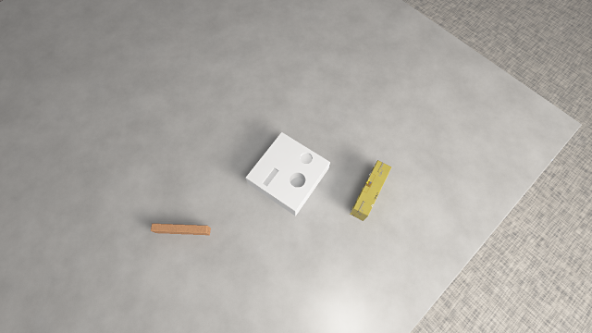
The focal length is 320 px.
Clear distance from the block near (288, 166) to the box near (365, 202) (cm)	6.8 centimeters
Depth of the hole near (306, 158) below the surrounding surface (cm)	0.5 centimeters
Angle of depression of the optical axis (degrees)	68°
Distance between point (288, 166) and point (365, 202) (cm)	13.9 centimeters
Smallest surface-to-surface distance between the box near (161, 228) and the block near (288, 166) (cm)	9.7 centimeters
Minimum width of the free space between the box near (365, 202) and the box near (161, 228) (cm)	23.3 centimeters
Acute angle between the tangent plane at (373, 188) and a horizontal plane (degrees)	0°
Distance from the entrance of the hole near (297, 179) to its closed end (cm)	2.6 centimeters
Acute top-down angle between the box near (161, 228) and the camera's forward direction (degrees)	88°
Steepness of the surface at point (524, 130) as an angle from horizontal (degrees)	0°
